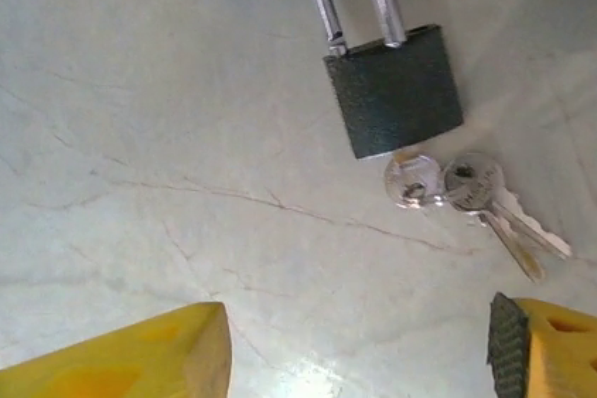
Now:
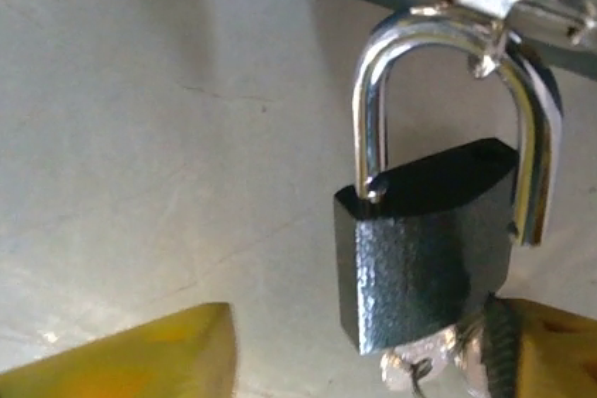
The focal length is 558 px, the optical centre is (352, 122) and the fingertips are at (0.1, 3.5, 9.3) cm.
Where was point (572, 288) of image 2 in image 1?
[527, 133]
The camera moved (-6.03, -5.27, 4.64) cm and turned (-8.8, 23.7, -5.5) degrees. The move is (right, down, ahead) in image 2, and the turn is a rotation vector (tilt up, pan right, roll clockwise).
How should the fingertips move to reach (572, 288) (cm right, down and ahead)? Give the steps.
Same point in image 1: (527, 133)
Lens distortion: small
Corrected for the turn = (527, 133) rotated by (8.8, -23.7, 5.5) degrees = (293, 52)
Parallax in x = 293 − 572 = -279 px
Pixels from centre = 293 − 352 = -59 px
Depth = (focal length × move right − pixels from centre × move ahead) / parallax = (558 × (-6.03) − (-59) × 4.64) / (-279) = (-3364.74 − (-273.76)) / (-279) = -3090.98 / (-279) = 11.1 cm
Right of the camera = (x − centre x) × depth / focal length = (572 − 352) × 11.1 / 558 = 4.4 cm
Down from the camera = (y − centre y) × depth / focal length = (288 − 122) × 11.1 / 558 = 3.3 cm
Offset = (right, down, depth) − fingertips = (4.4, 3.3, 11.1) − (0.1, 3.5, 9.3) = (4.3, -0.2, 1.8) cm
Between the fingers? no
